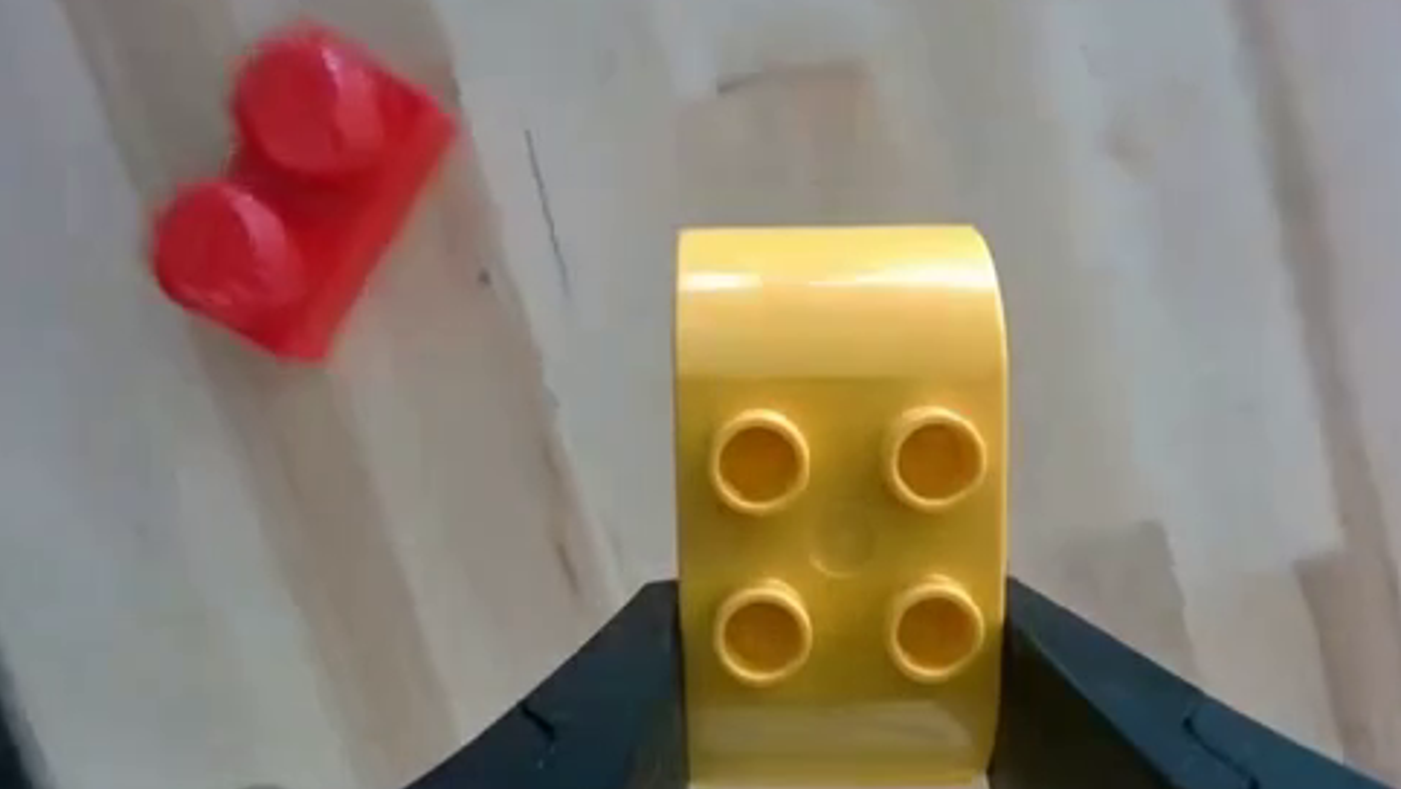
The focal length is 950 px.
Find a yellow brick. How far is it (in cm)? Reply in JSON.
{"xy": [836, 335], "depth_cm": 8.9}
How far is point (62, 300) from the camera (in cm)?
20.9
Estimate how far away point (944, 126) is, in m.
0.22
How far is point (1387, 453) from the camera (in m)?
0.23
